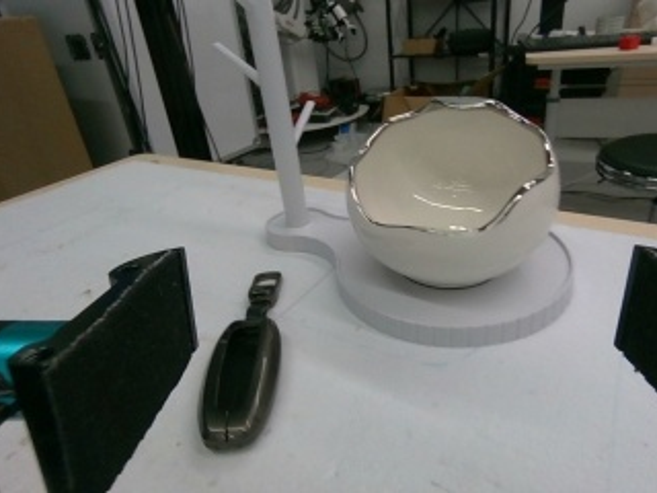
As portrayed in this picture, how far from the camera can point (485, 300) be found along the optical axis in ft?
0.887

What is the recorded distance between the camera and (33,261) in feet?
1.412

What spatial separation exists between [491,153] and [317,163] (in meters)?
2.349

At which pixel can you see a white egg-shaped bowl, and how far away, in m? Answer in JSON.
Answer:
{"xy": [452, 196], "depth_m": 0.332}

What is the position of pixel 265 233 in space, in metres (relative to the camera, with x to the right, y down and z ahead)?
(-0.055, -0.012, 0.403)

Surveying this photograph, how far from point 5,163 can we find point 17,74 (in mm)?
331

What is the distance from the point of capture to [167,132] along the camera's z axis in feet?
5.366

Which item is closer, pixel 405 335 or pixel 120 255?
pixel 405 335

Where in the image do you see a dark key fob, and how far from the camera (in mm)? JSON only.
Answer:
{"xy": [241, 376], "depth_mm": 238}

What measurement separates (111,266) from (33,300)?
6.3 centimetres

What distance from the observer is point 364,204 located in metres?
0.297

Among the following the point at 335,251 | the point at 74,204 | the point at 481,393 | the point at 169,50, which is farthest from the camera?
the point at 169,50

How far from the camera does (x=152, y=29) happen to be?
1209 mm

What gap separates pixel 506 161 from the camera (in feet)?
0.968

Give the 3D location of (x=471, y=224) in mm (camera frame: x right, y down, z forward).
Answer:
(105, -16, 321)

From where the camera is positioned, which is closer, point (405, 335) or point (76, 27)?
point (405, 335)

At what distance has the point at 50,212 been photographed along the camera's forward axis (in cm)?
54.1

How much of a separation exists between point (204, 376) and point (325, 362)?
0.071 m

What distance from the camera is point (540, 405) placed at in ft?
0.702
